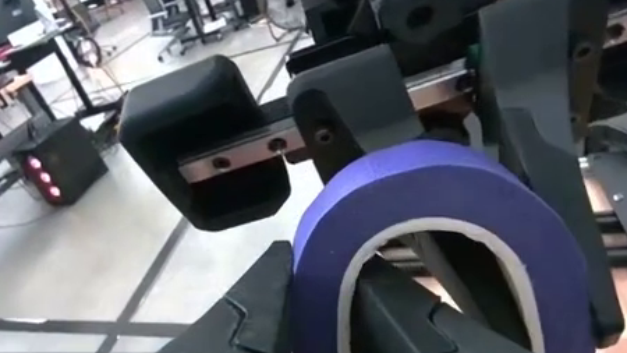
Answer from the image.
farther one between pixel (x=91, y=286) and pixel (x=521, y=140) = Pixel (x=91, y=286).
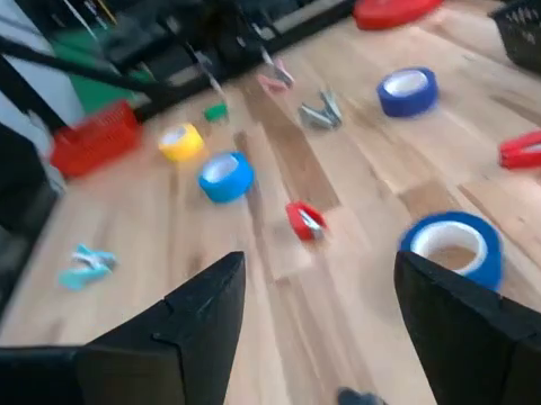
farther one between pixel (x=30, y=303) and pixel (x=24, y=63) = Pixel (x=24, y=63).
